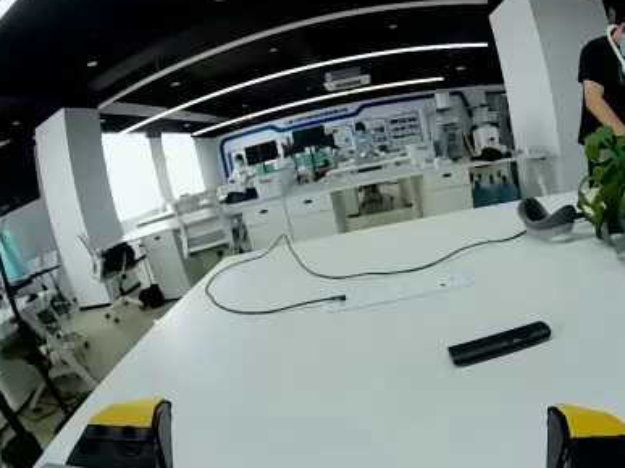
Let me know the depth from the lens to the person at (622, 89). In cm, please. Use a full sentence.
The distance between the lens and the person at (622, 89) is 92.2 centimeters.
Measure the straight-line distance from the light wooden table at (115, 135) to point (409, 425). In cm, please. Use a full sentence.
This image doesn't seem to have a light wooden table in it.
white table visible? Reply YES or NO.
YES.
